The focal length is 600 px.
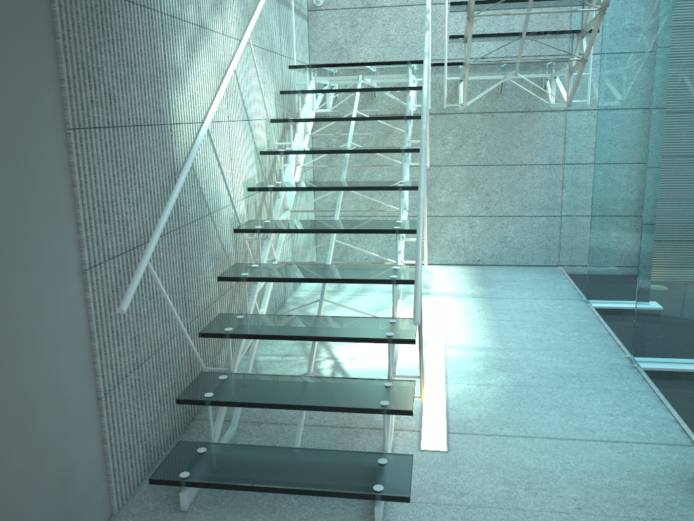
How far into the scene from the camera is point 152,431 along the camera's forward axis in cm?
217

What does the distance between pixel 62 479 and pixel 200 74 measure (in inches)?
65.4

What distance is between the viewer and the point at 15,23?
1.47 meters

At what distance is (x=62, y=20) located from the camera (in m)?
1.63

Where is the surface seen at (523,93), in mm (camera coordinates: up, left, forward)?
(1108, -1338, 4551)

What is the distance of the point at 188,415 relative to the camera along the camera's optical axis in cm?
249

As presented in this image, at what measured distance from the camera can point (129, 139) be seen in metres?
1.99

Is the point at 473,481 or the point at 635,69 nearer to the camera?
the point at 473,481

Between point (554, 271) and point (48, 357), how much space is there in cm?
387

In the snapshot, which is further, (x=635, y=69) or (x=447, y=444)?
(x=635, y=69)

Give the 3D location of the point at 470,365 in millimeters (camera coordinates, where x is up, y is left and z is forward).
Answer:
(-622, -609, 2975)

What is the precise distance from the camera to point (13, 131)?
1464mm

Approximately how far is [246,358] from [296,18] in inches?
98.6

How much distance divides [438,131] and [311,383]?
2974 millimetres

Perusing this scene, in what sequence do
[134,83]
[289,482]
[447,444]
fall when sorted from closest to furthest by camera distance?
[289,482] → [134,83] → [447,444]

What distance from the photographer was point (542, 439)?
7.51ft

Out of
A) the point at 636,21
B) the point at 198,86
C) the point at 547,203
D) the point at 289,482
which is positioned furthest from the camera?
the point at 547,203

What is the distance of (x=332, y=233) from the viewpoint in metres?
2.85

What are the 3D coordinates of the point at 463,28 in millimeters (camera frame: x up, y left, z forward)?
(1589, -874, 4517)

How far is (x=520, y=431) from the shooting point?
7.73 feet

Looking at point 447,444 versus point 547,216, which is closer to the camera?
point 447,444

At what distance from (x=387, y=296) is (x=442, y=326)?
0.68 meters

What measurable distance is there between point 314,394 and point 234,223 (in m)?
1.18
